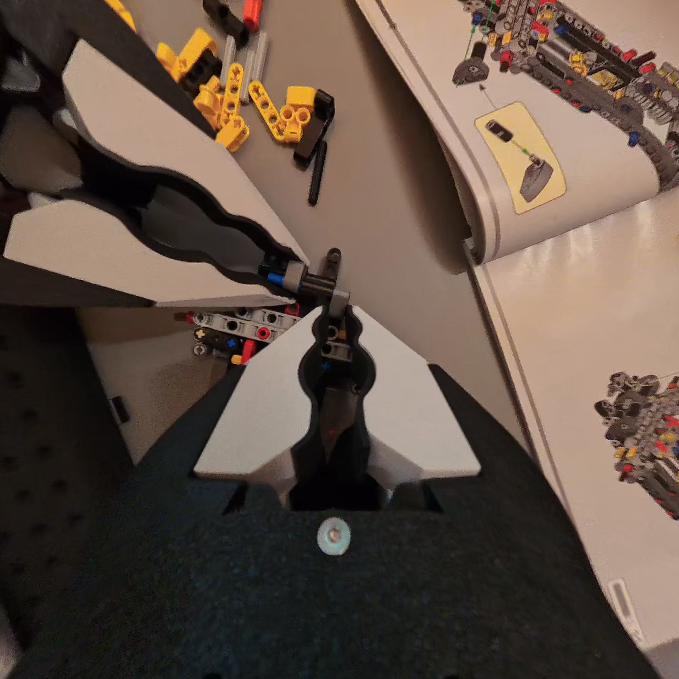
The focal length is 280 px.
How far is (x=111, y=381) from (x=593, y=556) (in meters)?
0.311

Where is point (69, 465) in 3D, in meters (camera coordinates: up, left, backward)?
(-0.071, 0.152, -0.161)

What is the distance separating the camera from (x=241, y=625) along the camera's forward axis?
0.132 ft

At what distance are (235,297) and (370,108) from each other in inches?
4.82

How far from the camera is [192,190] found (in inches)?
4.29

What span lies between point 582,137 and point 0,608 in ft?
1.300

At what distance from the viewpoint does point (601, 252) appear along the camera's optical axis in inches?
5.83

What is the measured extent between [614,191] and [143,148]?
19.1cm

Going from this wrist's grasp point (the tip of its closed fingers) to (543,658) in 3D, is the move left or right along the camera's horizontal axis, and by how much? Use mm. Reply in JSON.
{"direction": "right", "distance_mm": 28}

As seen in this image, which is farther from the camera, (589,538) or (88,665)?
(589,538)

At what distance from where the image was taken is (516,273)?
0.152 metres

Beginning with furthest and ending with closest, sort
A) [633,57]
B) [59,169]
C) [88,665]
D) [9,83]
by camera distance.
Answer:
1. [633,57]
2. [59,169]
3. [9,83]
4. [88,665]

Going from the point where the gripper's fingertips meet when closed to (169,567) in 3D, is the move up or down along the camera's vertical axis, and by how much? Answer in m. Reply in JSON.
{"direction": "down", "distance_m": 0.052}

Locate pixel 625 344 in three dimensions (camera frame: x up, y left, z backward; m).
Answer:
(-0.003, -0.155, -0.154)

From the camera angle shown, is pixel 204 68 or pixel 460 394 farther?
pixel 204 68

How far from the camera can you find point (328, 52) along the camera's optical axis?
0.147 m

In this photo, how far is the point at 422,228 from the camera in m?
0.155

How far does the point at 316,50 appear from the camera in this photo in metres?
0.147

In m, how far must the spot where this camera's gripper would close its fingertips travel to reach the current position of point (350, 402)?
0.056

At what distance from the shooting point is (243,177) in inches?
4.51

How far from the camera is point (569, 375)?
0.158 metres

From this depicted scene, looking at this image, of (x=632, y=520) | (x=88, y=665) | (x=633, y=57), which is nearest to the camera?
(x=88, y=665)

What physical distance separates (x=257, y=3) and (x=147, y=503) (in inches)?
8.49

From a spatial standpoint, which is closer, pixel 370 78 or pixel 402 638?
pixel 402 638

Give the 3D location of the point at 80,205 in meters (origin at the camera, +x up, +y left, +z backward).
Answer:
(0.042, 0.081, -0.089)

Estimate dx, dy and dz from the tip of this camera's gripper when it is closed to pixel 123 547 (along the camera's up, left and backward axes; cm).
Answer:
(-5.3, 3.8, 10.1)

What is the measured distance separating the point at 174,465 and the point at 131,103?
0.359 feet
